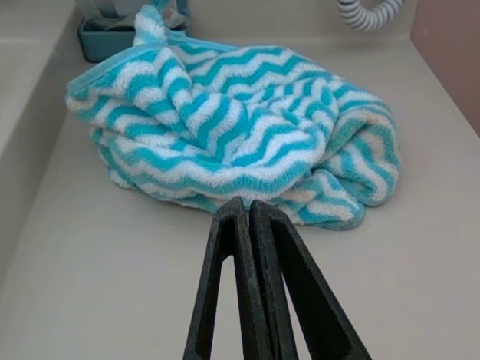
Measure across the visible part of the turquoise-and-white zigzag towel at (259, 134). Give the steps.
True size ≈ 23.4 cm
Edge pixels: (77, 78), (397, 178)
Apparent size = sqrt((397 - 77)^2 + (178 - 78)^2) = 335 px
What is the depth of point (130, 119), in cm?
32.0
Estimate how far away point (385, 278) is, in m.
0.322
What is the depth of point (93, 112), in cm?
33.2
